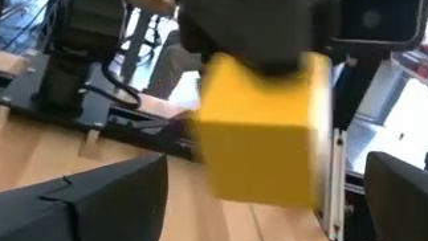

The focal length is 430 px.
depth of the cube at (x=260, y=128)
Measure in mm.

The depth is 99 millimeters.

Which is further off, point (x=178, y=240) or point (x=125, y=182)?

Looks like point (x=178, y=240).

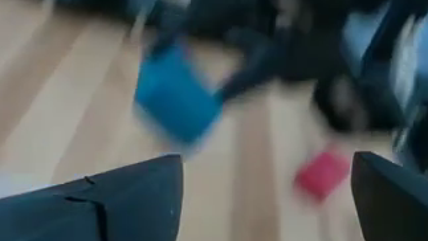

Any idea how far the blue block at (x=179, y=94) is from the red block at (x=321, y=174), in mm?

Just about 259 millimeters.

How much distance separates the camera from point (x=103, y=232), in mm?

65 millimeters from the camera.

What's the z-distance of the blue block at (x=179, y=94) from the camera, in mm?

It's about 159 millimeters away.

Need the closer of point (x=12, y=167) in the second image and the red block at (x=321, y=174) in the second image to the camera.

Looks like point (x=12, y=167) in the second image.

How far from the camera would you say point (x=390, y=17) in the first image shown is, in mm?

The depth is 201 millimeters.

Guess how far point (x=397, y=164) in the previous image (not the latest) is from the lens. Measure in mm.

93 millimeters, roughly.

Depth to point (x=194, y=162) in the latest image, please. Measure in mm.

That's 371 millimeters.

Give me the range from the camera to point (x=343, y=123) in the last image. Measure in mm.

Depth: 253 millimeters.

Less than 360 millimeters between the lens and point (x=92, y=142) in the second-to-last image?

no

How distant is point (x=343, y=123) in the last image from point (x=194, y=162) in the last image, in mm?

Roughly 154 millimeters.

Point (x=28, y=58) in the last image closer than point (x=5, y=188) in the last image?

no

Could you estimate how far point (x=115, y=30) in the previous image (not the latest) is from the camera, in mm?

About 507 millimeters.

